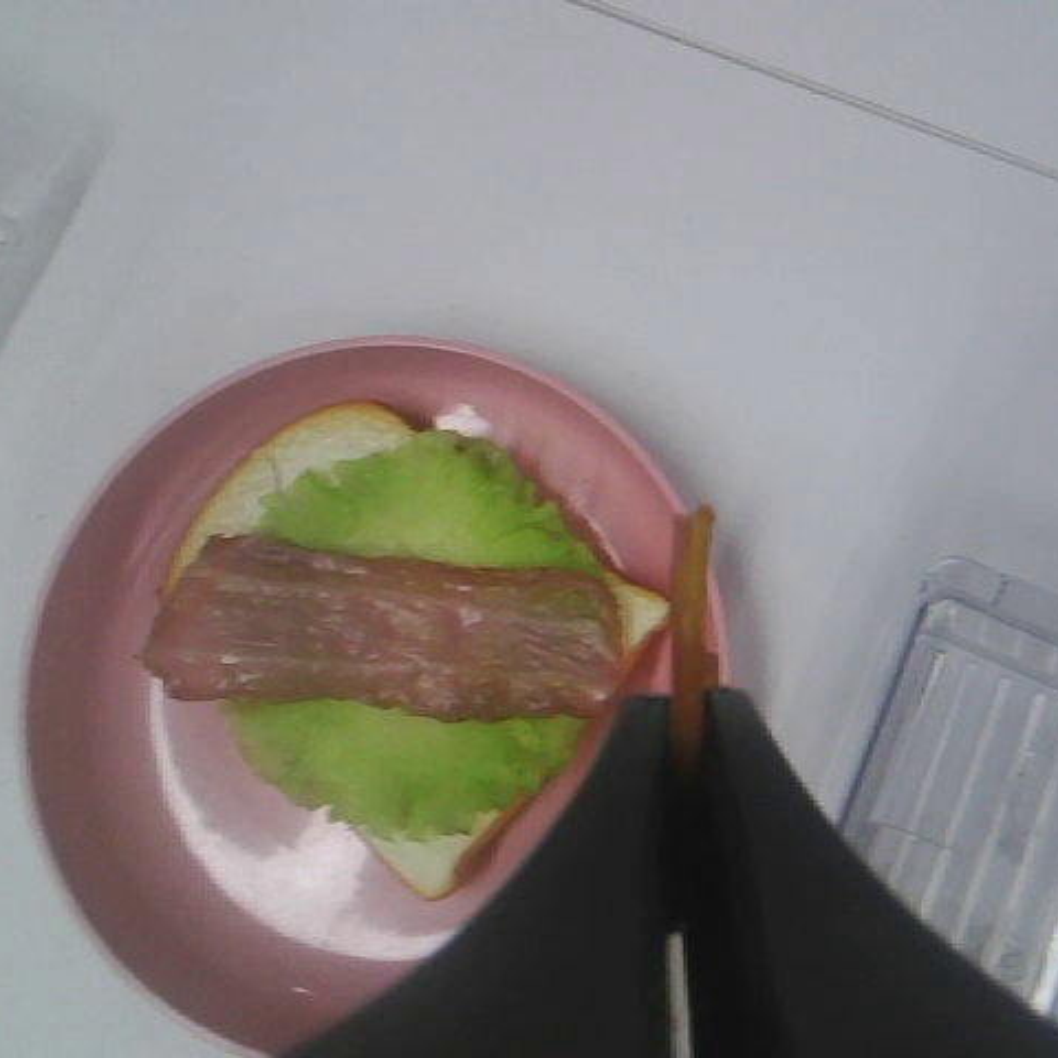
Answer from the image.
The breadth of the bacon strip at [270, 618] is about 41 mm.
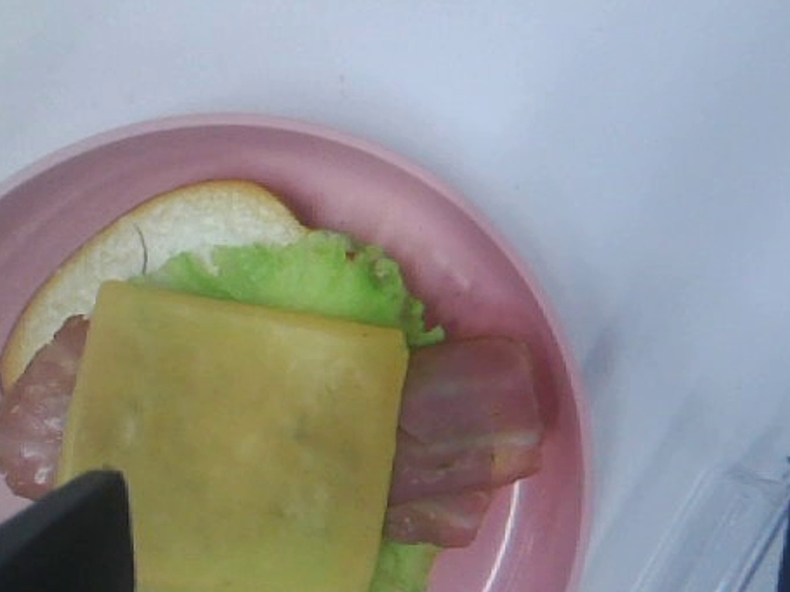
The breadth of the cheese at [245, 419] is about 86 mm.
